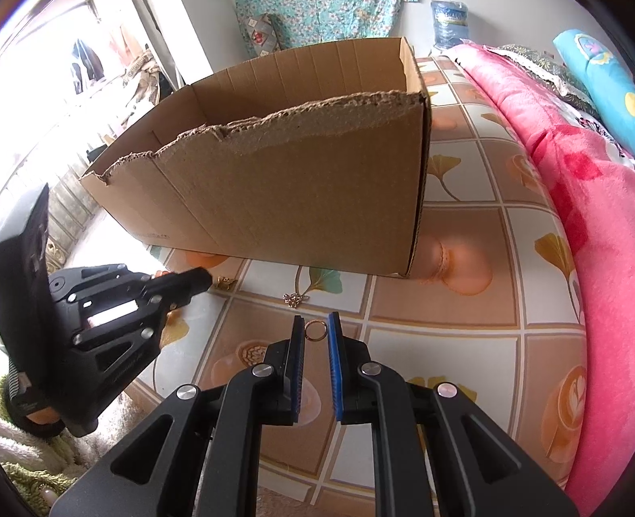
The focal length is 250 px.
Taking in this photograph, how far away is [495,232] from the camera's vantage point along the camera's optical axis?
142 mm

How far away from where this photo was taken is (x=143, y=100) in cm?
121.8

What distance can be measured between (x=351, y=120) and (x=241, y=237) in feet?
0.37

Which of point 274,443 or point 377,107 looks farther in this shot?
point 274,443

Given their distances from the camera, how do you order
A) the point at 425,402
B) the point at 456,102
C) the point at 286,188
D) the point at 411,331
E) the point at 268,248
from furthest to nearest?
the point at 456,102, the point at 268,248, the point at 411,331, the point at 286,188, the point at 425,402

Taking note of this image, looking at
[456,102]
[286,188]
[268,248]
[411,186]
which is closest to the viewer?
[411,186]

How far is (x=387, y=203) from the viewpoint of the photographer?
102 mm

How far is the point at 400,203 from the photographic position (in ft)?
0.33

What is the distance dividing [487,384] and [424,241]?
10.2cm

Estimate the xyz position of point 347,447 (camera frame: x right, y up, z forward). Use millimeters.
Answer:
(16, -99, 102)

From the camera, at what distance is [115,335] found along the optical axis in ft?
0.33

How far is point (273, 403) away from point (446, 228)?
15.6 centimetres

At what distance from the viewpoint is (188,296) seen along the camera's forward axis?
155 millimetres

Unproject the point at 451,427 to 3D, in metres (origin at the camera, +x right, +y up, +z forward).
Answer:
(0.037, -0.046, 0.049)

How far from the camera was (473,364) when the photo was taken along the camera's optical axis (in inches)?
4.16

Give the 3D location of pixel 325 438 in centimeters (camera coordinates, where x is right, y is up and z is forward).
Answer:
(0.5, -9.7, 10.7)

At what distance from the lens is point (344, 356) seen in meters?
0.09

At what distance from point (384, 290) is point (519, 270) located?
0.312 feet

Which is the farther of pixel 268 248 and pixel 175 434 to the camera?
pixel 268 248

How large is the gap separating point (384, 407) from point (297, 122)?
0.320ft

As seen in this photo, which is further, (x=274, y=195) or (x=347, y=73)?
(x=347, y=73)

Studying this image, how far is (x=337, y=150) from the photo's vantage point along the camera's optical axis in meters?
0.09

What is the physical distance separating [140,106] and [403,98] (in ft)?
6.70
